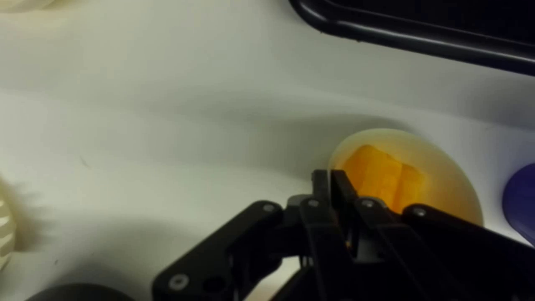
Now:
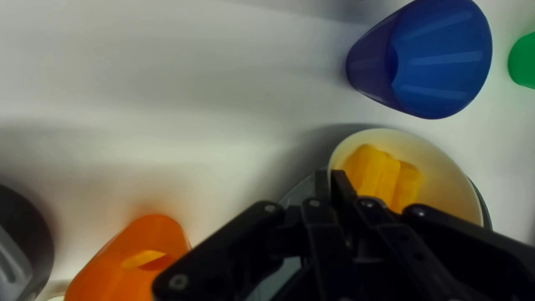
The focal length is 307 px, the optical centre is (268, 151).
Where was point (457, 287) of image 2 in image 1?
on the gripper
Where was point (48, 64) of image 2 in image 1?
[197, 166]
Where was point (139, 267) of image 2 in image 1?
out of view
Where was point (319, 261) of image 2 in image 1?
on the gripper
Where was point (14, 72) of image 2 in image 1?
[162, 172]
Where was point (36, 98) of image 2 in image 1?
[178, 201]
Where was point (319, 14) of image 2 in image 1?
[516, 123]
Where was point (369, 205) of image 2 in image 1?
on the gripper
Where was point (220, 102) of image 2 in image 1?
hidden
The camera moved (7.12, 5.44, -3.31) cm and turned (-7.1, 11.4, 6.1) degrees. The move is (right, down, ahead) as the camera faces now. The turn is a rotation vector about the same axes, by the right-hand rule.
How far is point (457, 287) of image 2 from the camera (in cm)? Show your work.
Match in image 1: it moves with the camera, so can't triangulate
Depth: about 7.4 cm
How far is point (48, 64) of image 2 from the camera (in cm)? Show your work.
Match in image 1: (197, 166)
Lens distortion: small
Without the rotation = (197, 166) rotated by (7.1, -11.4, -6.1) degrees = (129, 139)
Parallax in x = 129 - 48 = 81 px
Pixels from centre = 129 - 268 = -139 px
Depth = (focal length * move right - pixels from centre * move ahead) / parallax = (307 * 7.12 - (-139) * (-3.31)) / 81 = (2185.84 - 460.09) / 81 = 1725.75 / 81 = 21.3 cm
